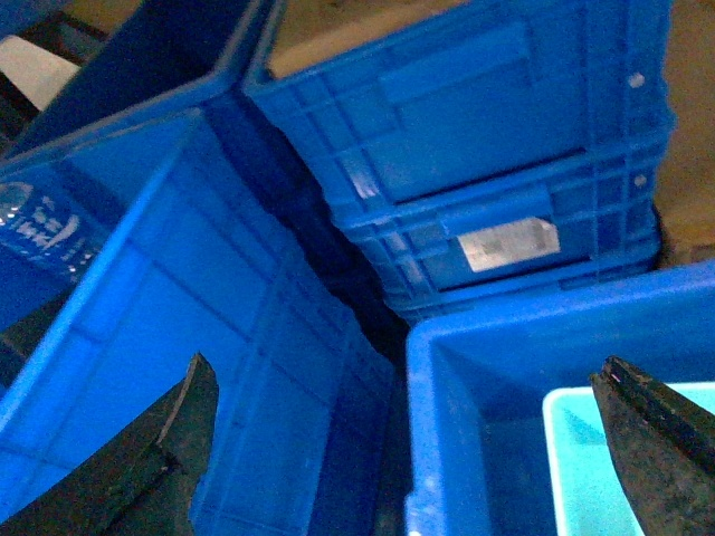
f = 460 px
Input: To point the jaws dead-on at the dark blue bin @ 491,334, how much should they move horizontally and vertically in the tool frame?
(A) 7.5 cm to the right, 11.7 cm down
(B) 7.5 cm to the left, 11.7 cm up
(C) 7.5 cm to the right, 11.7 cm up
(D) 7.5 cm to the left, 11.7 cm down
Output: (A)
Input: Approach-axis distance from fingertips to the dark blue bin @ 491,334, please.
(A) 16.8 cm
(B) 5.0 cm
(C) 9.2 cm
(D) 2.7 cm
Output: (A)
